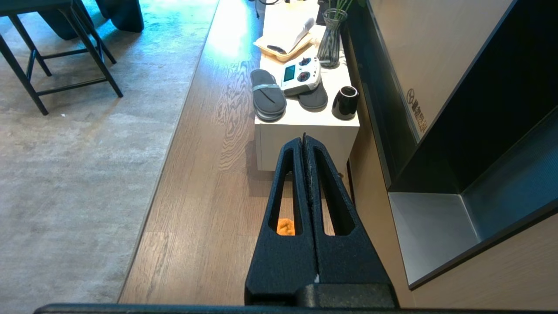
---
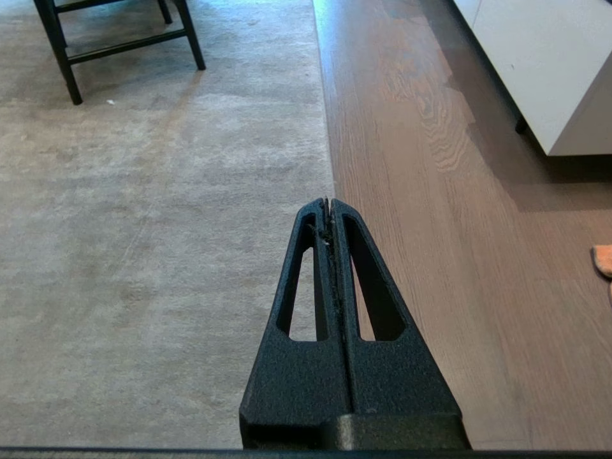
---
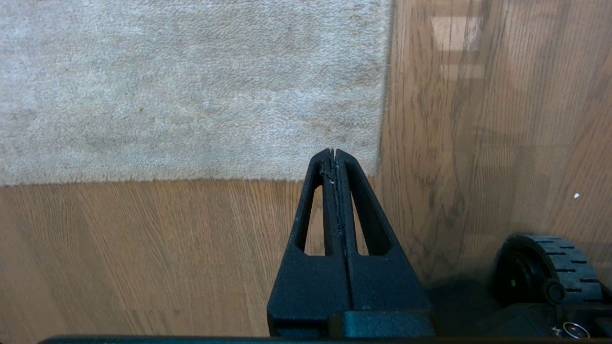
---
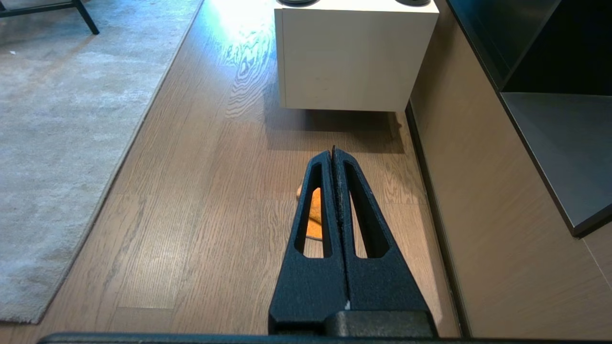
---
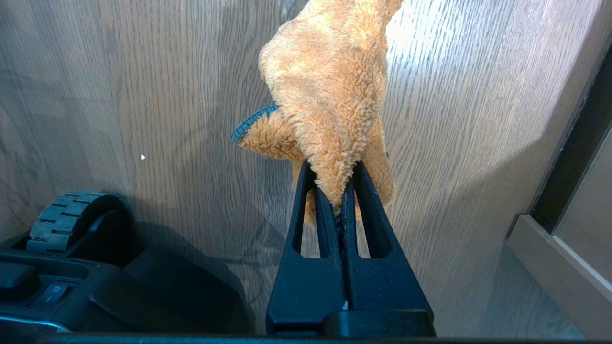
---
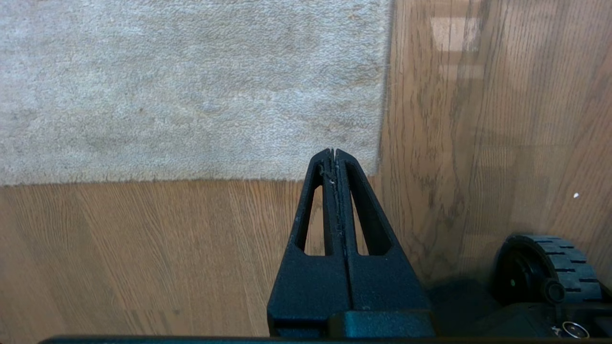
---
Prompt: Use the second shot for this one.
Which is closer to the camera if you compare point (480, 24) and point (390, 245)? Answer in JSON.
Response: {"result": "point (390, 245)"}

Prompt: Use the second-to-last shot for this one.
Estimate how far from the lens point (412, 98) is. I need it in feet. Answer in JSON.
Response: {"result_ft": 1.4}

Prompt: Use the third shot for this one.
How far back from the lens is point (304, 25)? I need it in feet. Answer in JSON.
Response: {"result_ft": 1.3}

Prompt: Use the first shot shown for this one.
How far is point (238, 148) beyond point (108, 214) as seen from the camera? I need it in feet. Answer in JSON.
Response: {"result_ft": 0.8}

